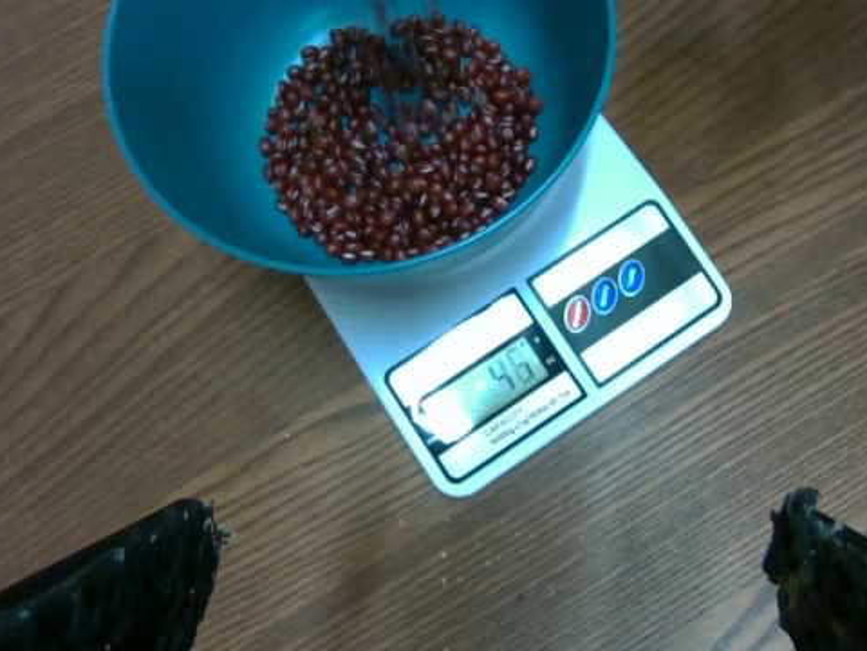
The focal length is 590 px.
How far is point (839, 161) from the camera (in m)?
0.282
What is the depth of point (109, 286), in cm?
28.4
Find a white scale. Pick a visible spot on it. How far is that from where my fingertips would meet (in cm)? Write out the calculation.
Where the fingertips would meet: at (497, 535), depth ≈ 9.5 cm
White scale: at (497, 342), depth ≈ 25.0 cm
Forward = object depth − fingertip depth = 25.0 − 9.5 = 15.5 cm
Right of the fingertips ≈ -0.1 cm
Down from the fingertips ≈ -2.7 cm
Distance = √(forward² + right² + down²) = √(15.5² + (-0.1)² + (-2.7)²) = 15.7 cm
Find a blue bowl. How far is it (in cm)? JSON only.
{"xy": [201, 55], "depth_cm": 22.4}
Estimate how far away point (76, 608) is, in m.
0.066
